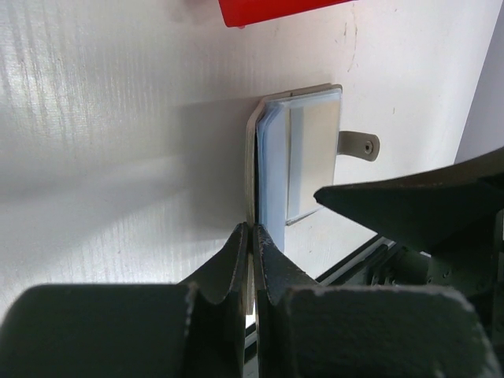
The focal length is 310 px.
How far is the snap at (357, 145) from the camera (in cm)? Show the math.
Real span: about 2.0 cm
Edge pixels: (356, 156), (360, 132)
Span in the image = sqrt((360 - 356)^2 + (156 - 132)^2) = 24 px
Distance from the camera = focal length * real span / span in the image = 310 * 2.0 / 24 = 25.8 cm
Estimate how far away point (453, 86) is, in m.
0.482
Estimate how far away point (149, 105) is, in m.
0.140
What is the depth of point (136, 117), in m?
0.137
